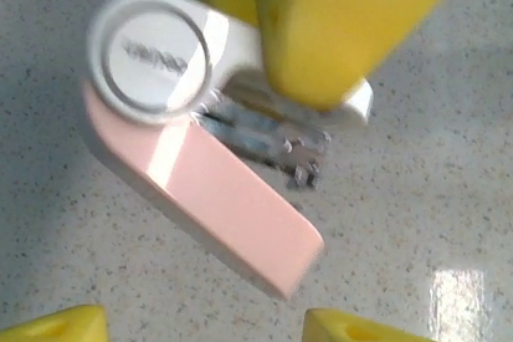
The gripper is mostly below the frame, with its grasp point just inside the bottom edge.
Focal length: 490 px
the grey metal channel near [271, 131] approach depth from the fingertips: 2.6 cm
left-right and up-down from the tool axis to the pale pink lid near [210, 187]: 0.1 cm to the right, then 2.5 cm up
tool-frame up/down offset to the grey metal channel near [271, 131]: 3.1 cm up
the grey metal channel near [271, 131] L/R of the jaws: right
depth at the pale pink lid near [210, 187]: 9.3 cm
